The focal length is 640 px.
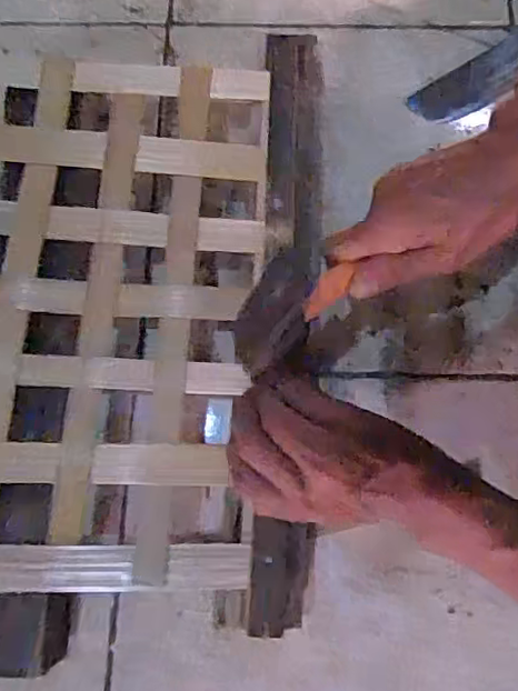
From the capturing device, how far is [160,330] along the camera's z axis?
431mm

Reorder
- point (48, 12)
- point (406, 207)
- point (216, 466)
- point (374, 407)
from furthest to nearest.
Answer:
1. point (48, 12)
2. point (374, 407)
3. point (216, 466)
4. point (406, 207)

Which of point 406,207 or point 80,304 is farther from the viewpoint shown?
point 80,304

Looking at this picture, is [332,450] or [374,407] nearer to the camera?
[332,450]

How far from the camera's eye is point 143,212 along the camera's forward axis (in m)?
0.442

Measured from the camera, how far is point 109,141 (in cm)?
44.9

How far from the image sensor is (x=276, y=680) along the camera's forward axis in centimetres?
45.8

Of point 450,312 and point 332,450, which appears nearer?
point 332,450

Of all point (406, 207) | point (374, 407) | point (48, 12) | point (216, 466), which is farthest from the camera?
point (48, 12)

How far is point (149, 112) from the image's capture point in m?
0.451

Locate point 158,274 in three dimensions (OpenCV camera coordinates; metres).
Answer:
(-0.068, -0.050, 0.436)

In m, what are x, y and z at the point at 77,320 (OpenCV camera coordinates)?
(-0.119, -0.019, 0.434)

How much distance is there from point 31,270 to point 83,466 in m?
0.131

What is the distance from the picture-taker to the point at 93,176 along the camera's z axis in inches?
17.56

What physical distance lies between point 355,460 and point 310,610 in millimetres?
146

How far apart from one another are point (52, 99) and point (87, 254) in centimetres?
12.2

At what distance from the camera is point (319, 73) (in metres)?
0.504

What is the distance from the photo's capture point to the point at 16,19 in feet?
1.748

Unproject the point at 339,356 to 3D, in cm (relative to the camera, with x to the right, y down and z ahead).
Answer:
(6.1, 0.5, 48.3)

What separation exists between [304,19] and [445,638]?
0.487 meters

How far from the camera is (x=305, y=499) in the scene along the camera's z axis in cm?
37.3

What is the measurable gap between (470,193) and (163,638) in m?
0.344

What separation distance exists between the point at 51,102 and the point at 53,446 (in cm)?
23.8
